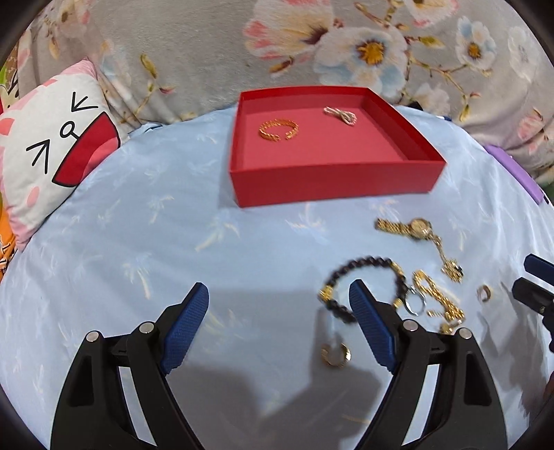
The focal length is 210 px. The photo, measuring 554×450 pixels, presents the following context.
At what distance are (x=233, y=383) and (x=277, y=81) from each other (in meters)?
0.496

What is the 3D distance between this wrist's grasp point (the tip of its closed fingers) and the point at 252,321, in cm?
3.6

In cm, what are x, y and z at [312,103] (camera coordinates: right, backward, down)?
(6.7, -34.7, -22.5)

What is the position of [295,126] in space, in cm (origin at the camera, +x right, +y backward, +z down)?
(2.8, -30.7, -15.3)

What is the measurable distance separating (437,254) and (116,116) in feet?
2.274

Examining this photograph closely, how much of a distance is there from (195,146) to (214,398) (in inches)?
12.93

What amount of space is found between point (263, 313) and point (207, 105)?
461 millimetres

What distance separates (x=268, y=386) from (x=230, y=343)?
39 millimetres

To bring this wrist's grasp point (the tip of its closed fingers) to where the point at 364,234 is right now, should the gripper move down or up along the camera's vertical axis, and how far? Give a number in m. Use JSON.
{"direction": "up", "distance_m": 0.025}

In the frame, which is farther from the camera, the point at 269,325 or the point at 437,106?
the point at 437,106

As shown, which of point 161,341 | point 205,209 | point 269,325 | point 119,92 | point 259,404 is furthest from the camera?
point 119,92

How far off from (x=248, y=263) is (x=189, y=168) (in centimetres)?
17.9

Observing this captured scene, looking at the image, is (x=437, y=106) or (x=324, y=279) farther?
(x=437, y=106)

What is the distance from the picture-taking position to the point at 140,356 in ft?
0.166

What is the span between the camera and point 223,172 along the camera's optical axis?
0.260 meters

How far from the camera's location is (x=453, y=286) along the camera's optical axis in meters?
0.135

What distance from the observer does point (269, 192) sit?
0.658 ft

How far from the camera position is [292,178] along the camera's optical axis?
0.190m

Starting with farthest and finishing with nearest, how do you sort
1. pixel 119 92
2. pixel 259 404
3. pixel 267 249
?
pixel 119 92 > pixel 267 249 > pixel 259 404

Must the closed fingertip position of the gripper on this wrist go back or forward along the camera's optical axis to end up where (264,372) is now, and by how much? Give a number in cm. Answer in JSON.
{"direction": "back", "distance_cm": 2.1}

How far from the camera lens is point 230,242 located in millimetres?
185

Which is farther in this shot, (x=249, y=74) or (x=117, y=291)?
(x=249, y=74)

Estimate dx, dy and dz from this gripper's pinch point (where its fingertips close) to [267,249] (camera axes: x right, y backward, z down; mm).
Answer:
(-8, -47, -14)

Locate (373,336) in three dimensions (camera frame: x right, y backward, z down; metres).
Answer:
(0.042, -0.077, 0.049)

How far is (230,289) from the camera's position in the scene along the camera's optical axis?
0.152 m

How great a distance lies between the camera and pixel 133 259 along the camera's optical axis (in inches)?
6.78

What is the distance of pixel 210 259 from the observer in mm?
172
